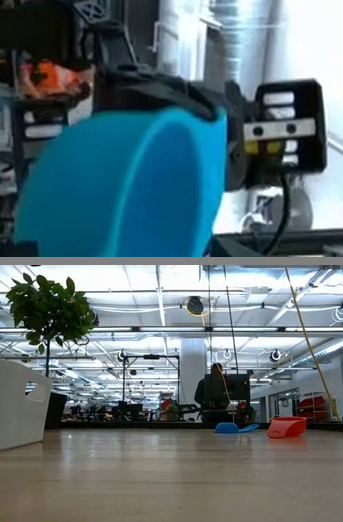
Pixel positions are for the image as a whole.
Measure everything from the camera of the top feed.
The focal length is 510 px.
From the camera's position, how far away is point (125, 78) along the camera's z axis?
26.7 cm

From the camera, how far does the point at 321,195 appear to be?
3.523 m

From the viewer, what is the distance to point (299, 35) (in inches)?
153.96

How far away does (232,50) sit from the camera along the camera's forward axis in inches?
160.91

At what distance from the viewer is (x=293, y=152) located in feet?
1.054

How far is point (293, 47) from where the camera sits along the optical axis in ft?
13.039

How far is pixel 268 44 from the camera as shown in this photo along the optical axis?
13.611 feet

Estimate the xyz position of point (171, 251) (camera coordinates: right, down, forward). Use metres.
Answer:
(0.000, 0.038, 0.159)

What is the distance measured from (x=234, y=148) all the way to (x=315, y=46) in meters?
3.581

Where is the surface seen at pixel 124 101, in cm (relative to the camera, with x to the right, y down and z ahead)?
(-2.5, -1.4, 26.0)

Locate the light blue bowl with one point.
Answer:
[123,239]

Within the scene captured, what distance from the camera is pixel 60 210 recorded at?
0.398ft

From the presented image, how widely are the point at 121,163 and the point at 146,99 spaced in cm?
12.5
